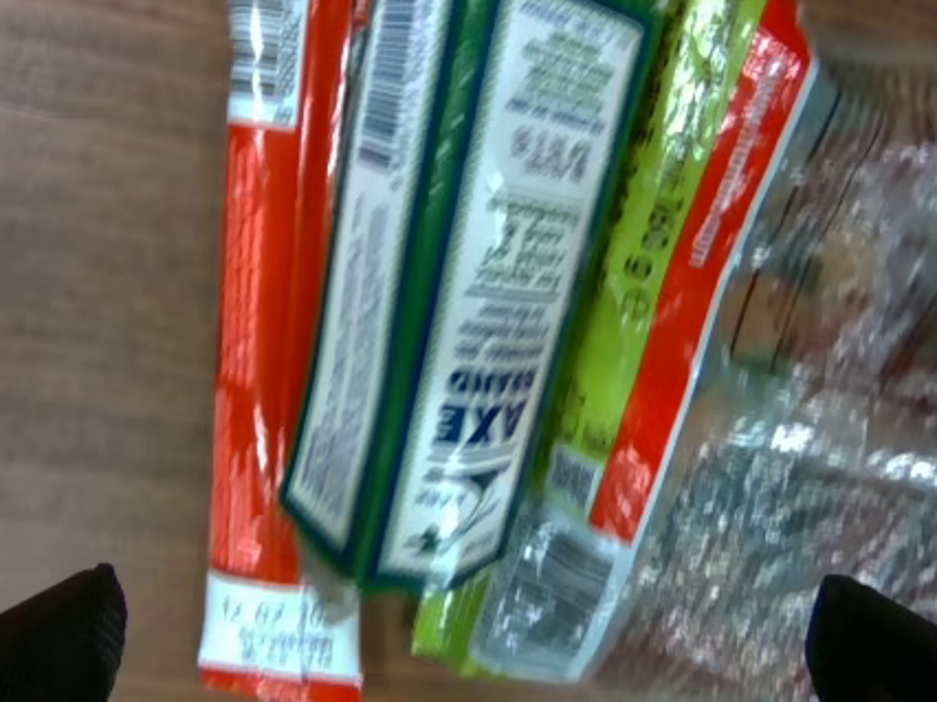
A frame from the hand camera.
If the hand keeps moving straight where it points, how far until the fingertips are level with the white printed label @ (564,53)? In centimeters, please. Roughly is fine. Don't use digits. three centimetres
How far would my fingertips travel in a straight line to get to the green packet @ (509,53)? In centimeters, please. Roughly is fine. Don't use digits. seven centimetres
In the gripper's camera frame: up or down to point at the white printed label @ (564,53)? up
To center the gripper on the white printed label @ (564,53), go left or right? right
